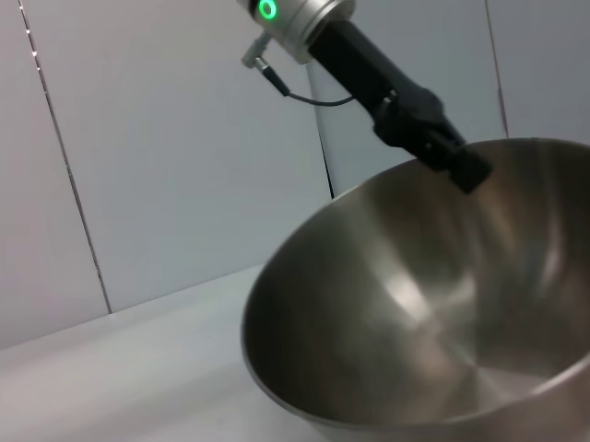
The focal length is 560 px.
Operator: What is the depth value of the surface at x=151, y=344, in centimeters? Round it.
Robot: 65 centimeters
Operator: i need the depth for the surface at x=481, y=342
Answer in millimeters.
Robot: 385 millimeters
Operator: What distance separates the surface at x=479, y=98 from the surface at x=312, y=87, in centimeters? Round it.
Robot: 36 centimeters
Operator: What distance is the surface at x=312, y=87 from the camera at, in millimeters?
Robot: 952 millimeters
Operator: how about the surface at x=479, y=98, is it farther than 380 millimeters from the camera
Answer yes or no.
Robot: yes
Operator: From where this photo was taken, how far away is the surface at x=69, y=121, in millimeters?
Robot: 779 millimeters
